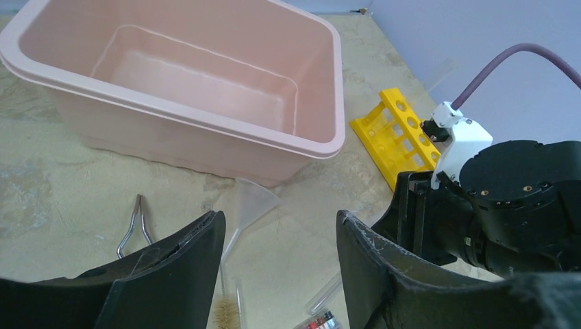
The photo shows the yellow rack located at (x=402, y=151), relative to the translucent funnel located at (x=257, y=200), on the right.
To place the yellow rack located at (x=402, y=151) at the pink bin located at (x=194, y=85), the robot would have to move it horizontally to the left in the image.
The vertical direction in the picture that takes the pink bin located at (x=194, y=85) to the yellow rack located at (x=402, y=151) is down.
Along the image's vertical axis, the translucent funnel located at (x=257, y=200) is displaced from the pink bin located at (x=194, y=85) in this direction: down.
